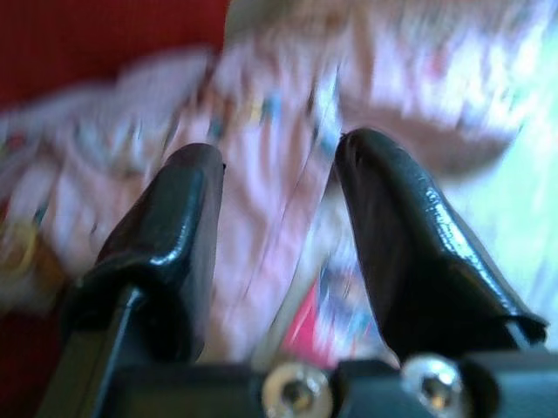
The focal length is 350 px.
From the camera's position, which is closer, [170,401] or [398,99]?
[170,401]

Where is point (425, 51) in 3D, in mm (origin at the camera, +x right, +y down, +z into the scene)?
(337, -353, 796)

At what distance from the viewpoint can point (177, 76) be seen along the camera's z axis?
0.626 metres

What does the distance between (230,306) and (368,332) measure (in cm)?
14.9

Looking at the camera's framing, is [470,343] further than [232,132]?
No

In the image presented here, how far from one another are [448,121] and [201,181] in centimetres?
54.0

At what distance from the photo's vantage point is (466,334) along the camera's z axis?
6.8 centimetres

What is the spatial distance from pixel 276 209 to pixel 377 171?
1.189 feet

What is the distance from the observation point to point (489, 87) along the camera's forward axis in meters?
0.692

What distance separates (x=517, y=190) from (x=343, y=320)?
36.5 centimetres

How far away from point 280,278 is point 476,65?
0.680 meters

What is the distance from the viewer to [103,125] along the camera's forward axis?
51.5cm

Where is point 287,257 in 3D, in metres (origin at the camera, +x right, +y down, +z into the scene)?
(0.011, 0.063, 0.426)

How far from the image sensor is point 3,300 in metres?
0.423

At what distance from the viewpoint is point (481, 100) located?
66.3cm

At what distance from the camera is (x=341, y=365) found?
55mm

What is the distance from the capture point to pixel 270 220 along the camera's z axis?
0.423 meters

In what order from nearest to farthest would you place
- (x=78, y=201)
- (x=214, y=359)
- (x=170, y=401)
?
(x=170, y=401)
(x=214, y=359)
(x=78, y=201)

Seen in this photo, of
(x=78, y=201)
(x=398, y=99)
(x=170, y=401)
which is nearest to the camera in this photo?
(x=170, y=401)

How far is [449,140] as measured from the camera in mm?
526

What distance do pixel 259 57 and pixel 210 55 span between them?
107 millimetres

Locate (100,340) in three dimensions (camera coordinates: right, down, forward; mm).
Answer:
(-31, 24, 61)

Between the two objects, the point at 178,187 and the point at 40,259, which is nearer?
the point at 178,187
